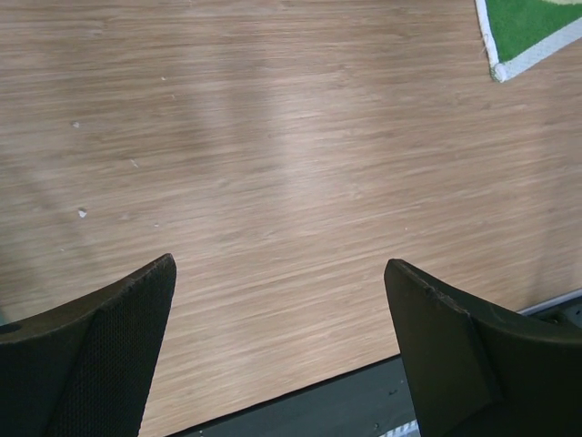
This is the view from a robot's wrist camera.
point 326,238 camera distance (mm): 292
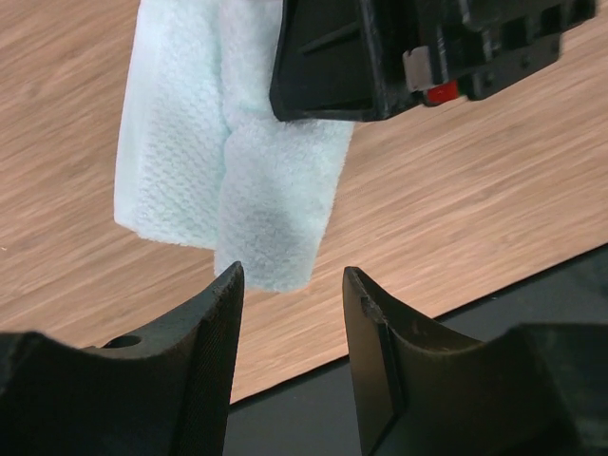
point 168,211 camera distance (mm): 183
